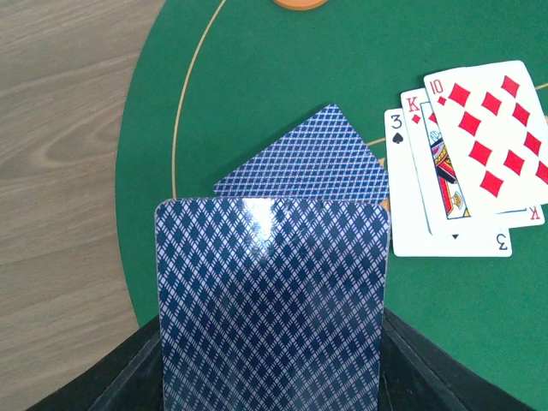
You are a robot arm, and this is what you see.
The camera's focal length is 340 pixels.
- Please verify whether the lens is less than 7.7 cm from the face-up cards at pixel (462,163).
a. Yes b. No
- b.
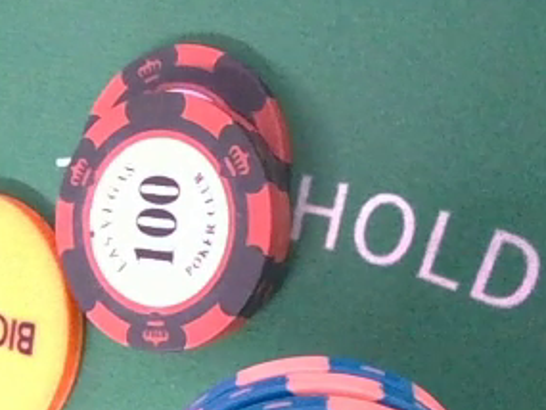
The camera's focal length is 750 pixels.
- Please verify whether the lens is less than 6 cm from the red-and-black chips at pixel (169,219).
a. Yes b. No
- b.
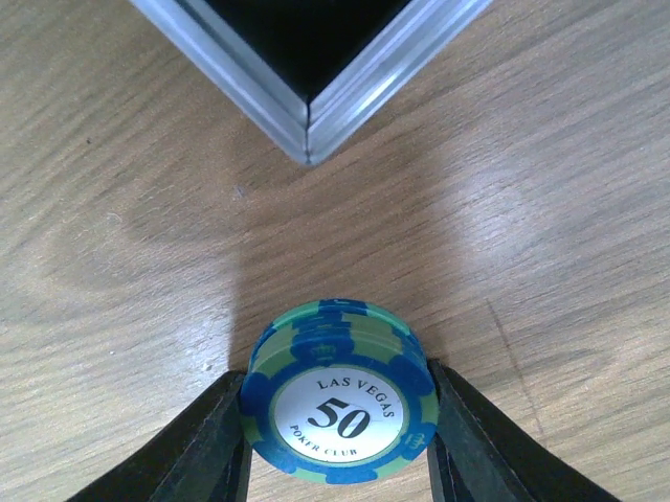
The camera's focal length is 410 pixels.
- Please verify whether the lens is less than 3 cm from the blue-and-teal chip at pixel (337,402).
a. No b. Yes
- a.
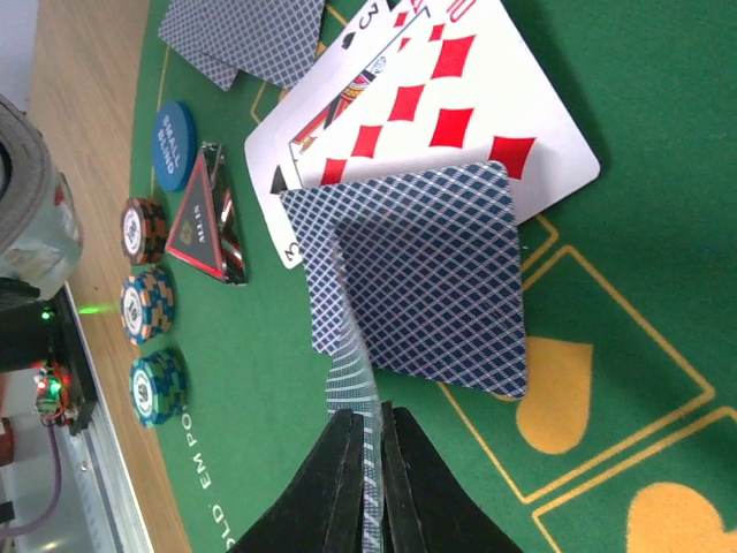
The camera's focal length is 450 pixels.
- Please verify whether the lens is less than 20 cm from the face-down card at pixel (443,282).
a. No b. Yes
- b.
